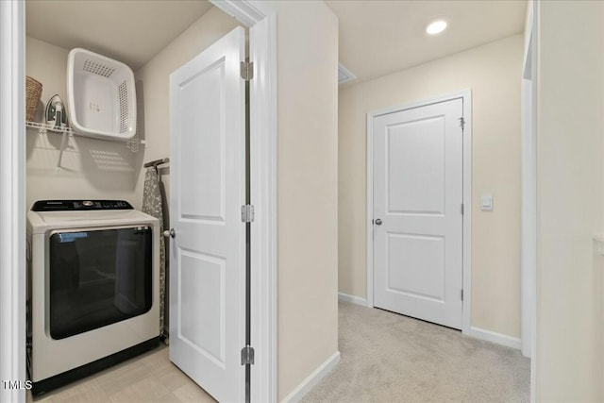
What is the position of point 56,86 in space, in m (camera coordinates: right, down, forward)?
(-2.02, -0.94, 2.24)

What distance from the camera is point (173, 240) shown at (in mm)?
1849

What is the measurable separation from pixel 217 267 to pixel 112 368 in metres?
1.16

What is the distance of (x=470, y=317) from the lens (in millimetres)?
2281

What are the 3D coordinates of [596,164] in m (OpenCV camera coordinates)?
(1.18, -0.15, 1.09)

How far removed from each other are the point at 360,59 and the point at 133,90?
2.03m

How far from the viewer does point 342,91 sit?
3109 millimetres

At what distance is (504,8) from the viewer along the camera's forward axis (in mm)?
1801

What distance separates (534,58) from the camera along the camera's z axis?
126 centimetres

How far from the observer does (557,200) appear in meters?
1.13

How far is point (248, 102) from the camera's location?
56.4 inches

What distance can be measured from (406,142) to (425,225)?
32.1 inches

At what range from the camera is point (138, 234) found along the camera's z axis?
197 cm

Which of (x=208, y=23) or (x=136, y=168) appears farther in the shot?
(x=136, y=168)

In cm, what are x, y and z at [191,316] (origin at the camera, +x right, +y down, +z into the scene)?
(-68, 71, 168)

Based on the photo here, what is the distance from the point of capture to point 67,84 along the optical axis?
7.02 feet

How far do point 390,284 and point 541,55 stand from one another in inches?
85.7

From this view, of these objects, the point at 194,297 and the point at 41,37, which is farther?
the point at 41,37

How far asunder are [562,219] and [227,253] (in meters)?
1.50

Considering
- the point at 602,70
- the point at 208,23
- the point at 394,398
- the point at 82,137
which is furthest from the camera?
the point at 82,137

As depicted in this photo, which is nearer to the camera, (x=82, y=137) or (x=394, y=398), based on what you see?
(x=394, y=398)

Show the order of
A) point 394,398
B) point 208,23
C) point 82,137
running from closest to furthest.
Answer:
point 394,398
point 208,23
point 82,137

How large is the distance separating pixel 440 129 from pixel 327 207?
144 cm
